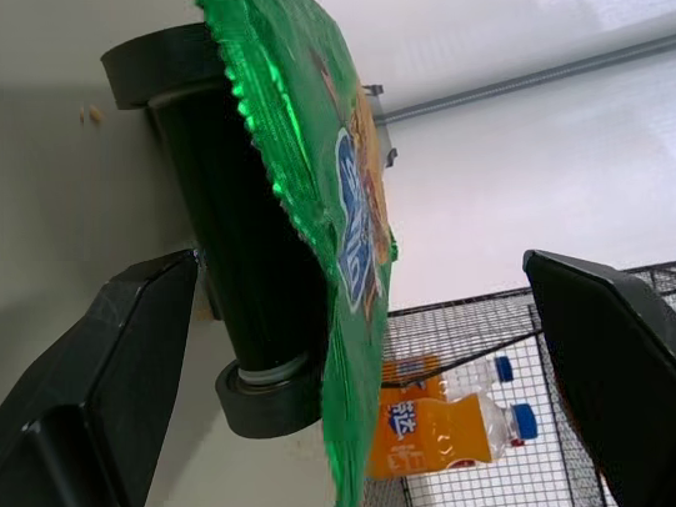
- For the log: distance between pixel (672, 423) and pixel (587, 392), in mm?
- 19 mm
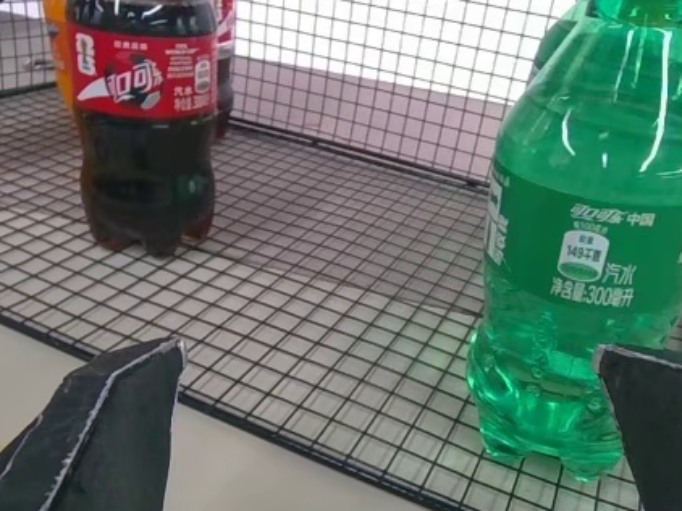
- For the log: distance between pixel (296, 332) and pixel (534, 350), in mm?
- 110 mm
